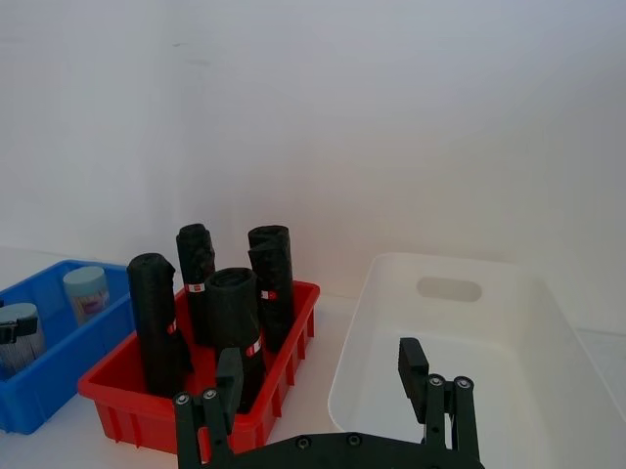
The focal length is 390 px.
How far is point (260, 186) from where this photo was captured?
1.913 ft

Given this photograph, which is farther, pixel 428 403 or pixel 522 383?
pixel 522 383

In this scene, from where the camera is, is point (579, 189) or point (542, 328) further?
point (579, 189)

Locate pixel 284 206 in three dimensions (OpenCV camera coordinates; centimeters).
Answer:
(-4.2, -4.3, 58.5)

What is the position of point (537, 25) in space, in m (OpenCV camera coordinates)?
(0.245, -0.227, 0.414)

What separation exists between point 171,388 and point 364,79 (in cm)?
42.6

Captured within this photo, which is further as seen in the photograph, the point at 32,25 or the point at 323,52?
the point at 32,25

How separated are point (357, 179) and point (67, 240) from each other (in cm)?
58.3

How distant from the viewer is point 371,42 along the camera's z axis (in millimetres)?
469

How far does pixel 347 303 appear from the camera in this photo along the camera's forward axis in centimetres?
59.4

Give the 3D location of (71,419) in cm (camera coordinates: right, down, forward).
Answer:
(-24.6, 19.0, 39.1)

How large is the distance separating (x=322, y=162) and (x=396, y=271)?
0.596 ft

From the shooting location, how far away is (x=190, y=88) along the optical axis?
0.56 meters

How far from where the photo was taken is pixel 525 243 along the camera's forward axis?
0.50 m

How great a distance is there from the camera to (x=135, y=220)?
0.68 m

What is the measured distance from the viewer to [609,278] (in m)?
0.48

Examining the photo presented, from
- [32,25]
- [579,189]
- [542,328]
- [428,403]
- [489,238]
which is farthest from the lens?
[32,25]

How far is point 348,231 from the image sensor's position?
0.57 meters

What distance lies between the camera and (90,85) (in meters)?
0.60

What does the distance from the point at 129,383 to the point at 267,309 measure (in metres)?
0.16

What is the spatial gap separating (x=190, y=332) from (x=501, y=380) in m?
0.38

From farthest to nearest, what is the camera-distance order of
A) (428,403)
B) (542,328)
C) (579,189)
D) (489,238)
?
(489,238) > (579,189) > (542,328) > (428,403)

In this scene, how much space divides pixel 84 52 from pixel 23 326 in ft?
1.38
